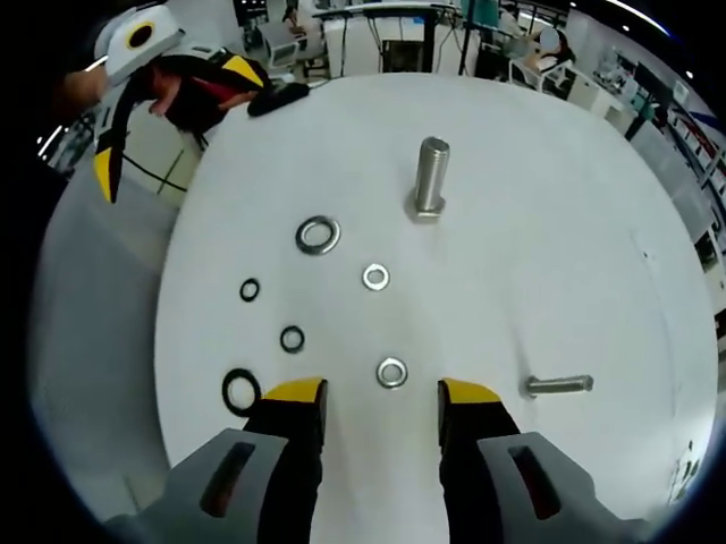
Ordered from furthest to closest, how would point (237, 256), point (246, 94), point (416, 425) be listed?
1. point (246, 94)
2. point (237, 256)
3. point (416, 425)

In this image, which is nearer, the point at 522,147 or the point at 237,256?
the point at 237,256

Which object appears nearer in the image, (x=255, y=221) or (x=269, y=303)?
(x=269, y=303)

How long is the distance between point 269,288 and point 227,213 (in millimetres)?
104

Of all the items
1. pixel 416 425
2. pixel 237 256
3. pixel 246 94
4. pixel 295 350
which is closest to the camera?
pixel 416 425

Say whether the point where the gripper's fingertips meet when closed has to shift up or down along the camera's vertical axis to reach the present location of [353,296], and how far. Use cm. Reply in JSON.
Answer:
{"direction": "up", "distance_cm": 4.9}

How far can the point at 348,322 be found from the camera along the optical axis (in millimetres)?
152

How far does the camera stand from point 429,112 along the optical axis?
0.880ft

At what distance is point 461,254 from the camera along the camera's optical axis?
6.70 inches

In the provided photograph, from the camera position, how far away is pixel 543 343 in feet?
0.449

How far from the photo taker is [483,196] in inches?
7.71

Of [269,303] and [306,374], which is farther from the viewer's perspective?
[269,303]

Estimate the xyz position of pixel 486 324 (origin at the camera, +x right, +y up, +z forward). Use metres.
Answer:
(0.077, -0.032, 0.146)

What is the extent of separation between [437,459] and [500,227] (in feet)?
0.596

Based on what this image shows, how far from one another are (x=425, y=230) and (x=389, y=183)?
0.197 ft

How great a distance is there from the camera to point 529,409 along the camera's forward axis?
11.8cm

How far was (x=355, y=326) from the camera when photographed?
0.493 ft

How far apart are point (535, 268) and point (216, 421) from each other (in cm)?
27.1

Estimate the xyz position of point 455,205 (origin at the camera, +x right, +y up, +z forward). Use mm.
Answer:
(71, 61, 191)

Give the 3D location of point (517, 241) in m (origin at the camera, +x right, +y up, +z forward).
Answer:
(0.122, 0.030, 0.174)

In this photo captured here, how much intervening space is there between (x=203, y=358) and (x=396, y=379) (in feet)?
0.465

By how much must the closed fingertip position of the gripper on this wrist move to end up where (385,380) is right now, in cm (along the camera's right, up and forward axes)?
(0.4, 0.0, 1.0)

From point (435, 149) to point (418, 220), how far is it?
0.215 ft

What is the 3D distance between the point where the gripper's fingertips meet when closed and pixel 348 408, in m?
0.025

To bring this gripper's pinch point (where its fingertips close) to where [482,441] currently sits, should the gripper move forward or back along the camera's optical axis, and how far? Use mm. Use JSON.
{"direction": "back", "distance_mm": 67}

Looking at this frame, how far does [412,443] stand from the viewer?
0.117 meters

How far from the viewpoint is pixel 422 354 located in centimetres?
14.1
